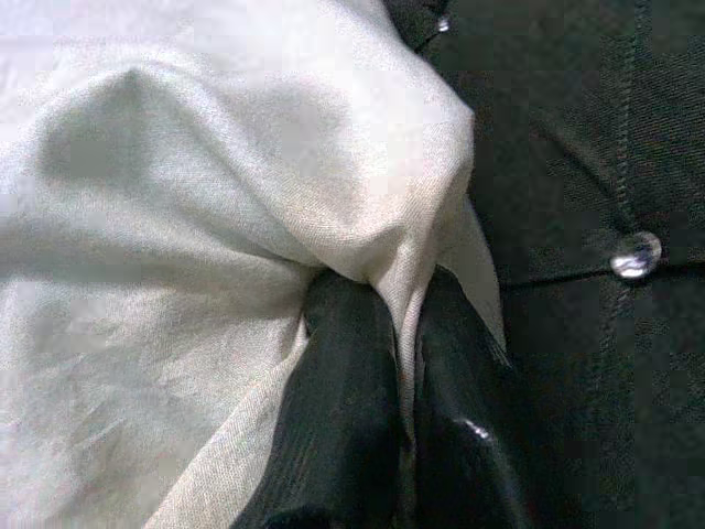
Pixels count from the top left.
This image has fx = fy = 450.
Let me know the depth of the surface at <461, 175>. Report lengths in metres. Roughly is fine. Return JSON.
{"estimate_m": 0.07}
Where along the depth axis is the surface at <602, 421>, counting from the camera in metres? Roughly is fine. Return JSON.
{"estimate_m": 0.18}
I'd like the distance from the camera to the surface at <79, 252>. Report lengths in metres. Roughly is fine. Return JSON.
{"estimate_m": 0.08}
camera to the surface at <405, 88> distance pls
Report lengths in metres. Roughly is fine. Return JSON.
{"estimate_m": 0.08}
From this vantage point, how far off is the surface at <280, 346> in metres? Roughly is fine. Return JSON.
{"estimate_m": 0.09}
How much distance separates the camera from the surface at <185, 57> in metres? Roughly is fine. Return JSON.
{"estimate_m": 0.09}
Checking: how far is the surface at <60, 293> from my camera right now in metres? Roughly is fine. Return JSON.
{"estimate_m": 0.08}
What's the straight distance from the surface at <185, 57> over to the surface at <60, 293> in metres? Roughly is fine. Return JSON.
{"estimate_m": 0.05}
